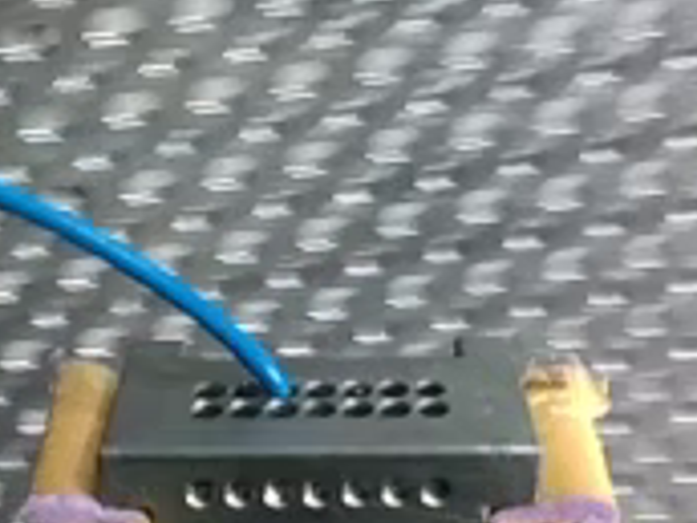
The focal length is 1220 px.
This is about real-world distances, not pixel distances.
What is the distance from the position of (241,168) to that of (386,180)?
3.6 centimetres

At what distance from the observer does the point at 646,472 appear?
1.128 ft

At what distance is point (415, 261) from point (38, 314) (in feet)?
0.317

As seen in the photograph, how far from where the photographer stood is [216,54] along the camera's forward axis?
11.00 inches

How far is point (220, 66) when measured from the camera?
28.1 cm

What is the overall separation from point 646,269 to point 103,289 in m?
0.138

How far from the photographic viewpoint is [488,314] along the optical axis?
31.6cm

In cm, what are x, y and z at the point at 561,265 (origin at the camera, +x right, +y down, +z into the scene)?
(5.4, 0.1, 31.2)

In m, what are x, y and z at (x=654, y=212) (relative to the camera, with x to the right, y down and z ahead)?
(0.076, -0.012, 0.307)

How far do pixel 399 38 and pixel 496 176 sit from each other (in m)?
0.043

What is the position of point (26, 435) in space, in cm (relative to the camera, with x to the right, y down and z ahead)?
(-8.5, 4.6, 32.1)

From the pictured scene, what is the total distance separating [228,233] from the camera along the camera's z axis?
0.300 m

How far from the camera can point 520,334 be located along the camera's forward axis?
1.051ft

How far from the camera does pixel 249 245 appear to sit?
0.303 meters

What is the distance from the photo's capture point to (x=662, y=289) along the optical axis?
0.317 m

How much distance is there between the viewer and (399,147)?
0.963 feet

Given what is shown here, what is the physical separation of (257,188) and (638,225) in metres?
0.096

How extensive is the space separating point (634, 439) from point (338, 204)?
0.360 feet
